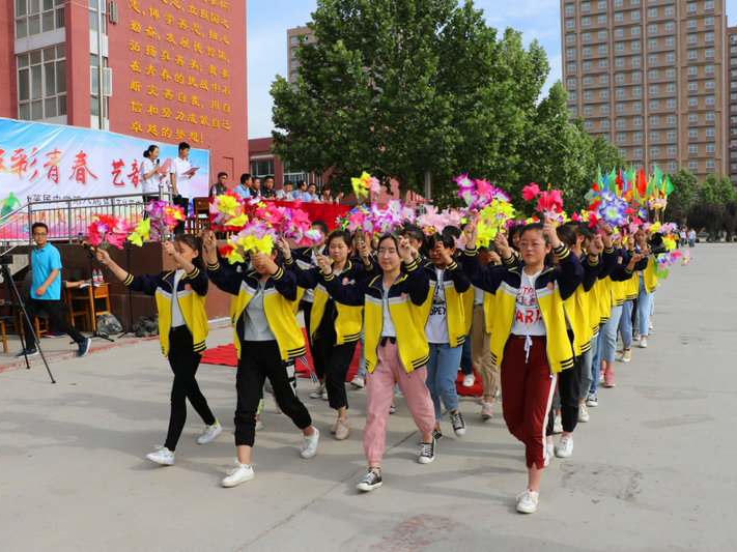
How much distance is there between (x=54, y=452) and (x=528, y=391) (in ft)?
11.5

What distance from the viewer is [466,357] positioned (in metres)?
6.71

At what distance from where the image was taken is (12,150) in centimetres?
1158

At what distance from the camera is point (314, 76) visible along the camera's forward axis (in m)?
19.1

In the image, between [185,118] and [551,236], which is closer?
[551,236]

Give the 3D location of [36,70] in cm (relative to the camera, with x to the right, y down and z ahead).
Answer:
(-1042, -645, 2025)

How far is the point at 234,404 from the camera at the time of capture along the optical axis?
6.14 m

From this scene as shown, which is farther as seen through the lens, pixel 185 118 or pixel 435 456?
pixel 185 118

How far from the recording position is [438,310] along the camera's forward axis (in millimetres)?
4831

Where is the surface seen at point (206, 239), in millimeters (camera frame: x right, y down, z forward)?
(-1072, -241, 4264)

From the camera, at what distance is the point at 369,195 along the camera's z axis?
503 cm

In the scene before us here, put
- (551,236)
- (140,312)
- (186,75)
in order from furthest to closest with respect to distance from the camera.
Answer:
(186,75), (140,312), (551,236)

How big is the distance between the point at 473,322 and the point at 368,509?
2.83m

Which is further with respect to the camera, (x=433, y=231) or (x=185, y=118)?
(x=185, y=118)

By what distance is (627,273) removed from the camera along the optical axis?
5.60 metres

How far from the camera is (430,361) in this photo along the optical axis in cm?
493

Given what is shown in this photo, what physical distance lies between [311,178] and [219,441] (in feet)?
101

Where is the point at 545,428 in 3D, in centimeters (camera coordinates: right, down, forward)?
(114, 98, 411)

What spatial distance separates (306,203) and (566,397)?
9770 mm

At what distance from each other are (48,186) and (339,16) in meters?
10.5

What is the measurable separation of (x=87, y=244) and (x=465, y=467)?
3217 mm

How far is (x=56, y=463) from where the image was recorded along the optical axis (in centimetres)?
459

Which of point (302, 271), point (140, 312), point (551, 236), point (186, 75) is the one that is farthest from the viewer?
point (186, 75)
